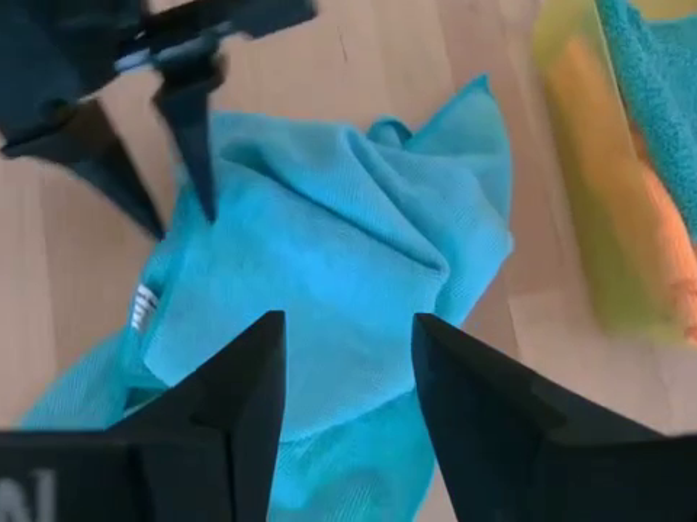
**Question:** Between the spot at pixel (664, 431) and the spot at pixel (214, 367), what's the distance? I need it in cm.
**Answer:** 35.3 cm

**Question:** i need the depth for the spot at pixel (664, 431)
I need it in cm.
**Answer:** 32.4 cm

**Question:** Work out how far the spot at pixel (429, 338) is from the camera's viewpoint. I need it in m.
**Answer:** 0.095 m

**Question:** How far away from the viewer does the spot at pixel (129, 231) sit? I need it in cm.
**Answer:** 28.3 cm

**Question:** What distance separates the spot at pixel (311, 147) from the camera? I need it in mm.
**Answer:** 249 mm

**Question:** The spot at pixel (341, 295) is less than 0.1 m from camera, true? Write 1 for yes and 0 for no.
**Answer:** 0

